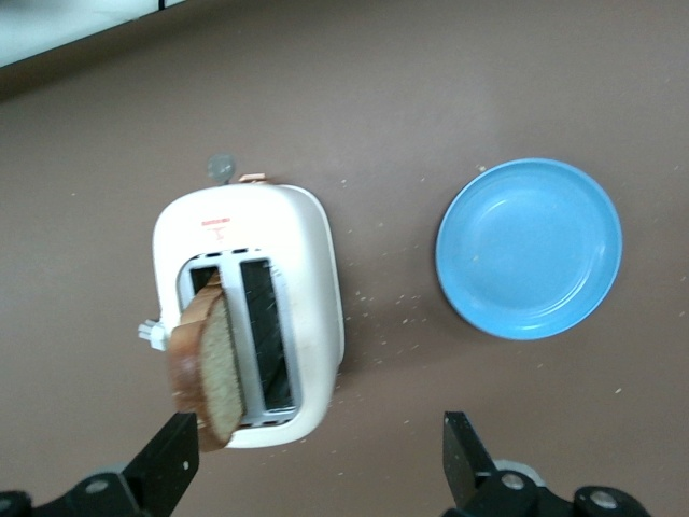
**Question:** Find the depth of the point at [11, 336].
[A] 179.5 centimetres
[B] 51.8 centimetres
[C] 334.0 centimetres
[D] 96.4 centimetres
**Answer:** [B]

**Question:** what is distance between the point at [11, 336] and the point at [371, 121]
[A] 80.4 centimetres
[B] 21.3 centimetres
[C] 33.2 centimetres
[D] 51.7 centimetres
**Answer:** [D]

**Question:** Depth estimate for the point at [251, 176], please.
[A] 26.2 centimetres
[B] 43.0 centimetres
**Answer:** [B]

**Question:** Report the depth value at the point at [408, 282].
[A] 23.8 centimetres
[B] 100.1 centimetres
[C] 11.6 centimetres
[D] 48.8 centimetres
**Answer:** [D]

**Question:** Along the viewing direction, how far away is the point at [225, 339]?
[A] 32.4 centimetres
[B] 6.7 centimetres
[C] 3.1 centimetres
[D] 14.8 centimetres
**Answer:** [A]

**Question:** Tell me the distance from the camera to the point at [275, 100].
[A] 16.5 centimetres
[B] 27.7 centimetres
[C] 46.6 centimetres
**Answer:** [C]

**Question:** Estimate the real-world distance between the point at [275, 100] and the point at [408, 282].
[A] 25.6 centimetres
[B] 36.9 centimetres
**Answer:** [A]

